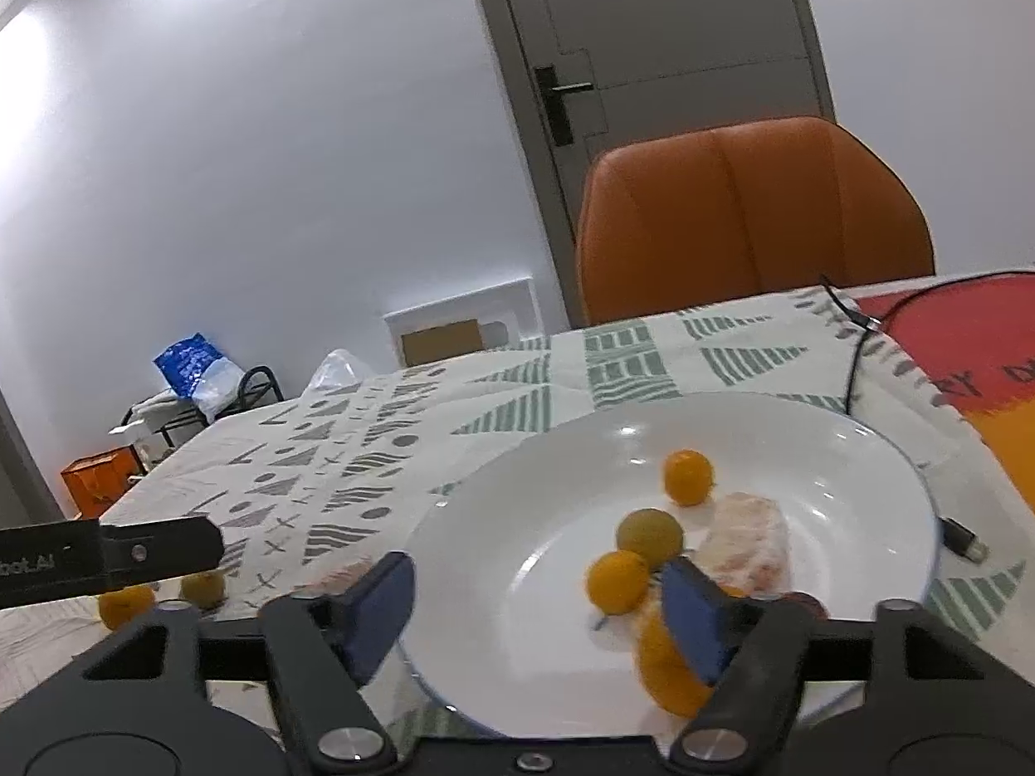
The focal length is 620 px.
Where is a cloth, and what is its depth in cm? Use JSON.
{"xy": [311, 485], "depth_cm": 42.1}
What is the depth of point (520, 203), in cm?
168.1
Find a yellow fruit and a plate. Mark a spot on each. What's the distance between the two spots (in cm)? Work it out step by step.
Yellow fruit: pixel (616, 579), depth ≈ 22.9 cm
Plate: pixel (500, 636), depth ≈ 23.5 cm
Gap in the image plane ≈ 5.1 cm
Depth gap = 23.5 - 22.9 = 0.6 cm
Total distance = sqrt(gap in the image plane^2 + depth gap^2) = sqrt(5.1^2 + 0.6^2) = 5.1 cm
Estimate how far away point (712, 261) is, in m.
0.764
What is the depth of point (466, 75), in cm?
153.1
